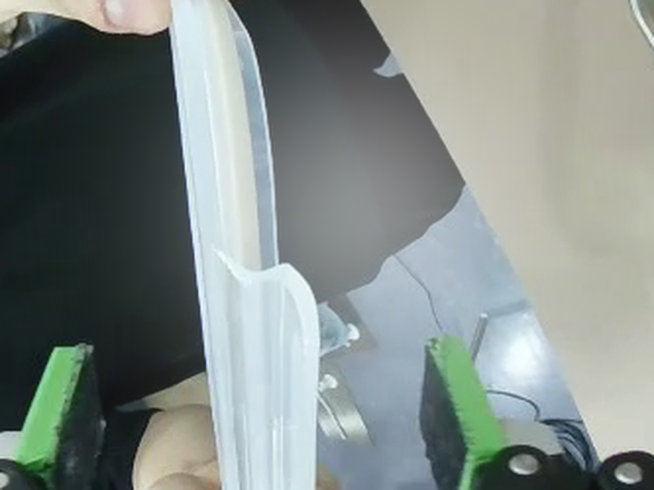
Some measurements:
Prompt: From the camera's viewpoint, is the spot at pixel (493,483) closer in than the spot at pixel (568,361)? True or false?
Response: true

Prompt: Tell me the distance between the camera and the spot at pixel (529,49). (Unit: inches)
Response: 18.2 inches

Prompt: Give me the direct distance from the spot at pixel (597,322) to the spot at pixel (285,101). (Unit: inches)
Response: 12.5 inches

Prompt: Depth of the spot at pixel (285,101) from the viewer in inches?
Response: 23.7 inches

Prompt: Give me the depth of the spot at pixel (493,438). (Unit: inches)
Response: 4.3 inches

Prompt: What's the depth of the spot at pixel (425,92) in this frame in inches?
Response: 21.4 inches

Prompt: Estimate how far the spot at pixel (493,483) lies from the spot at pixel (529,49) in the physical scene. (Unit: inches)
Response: 16.4 inches

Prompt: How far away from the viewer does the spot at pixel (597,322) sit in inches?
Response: 21.0 inches

